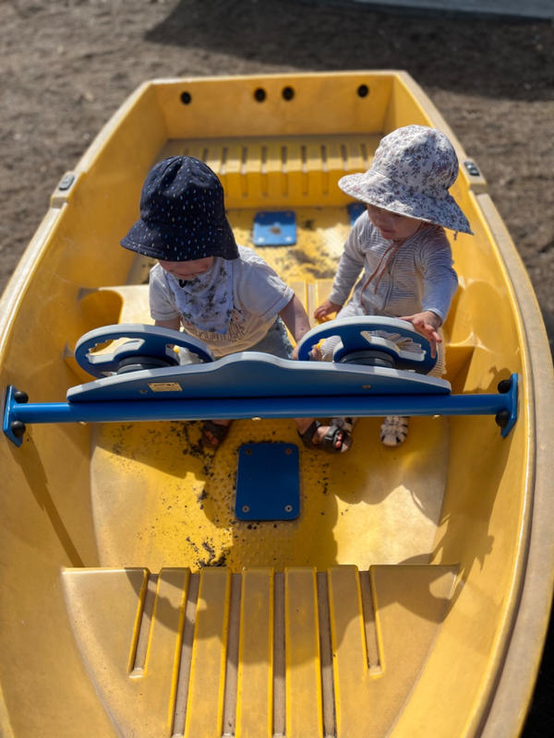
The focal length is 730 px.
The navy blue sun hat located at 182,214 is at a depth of 1.32m.
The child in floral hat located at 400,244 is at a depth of 1.58m.
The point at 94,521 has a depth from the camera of 1.69m.
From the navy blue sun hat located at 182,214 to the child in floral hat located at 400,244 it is 0.51m.
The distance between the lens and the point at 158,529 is 1.69m.
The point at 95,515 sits 1.70m from the camera.
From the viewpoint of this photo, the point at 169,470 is 1.81m away.
